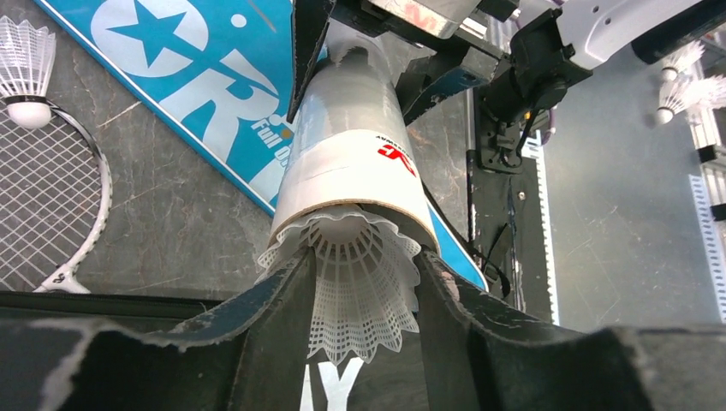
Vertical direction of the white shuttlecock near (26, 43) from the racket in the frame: up
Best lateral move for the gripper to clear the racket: right.
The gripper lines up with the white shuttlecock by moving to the left.
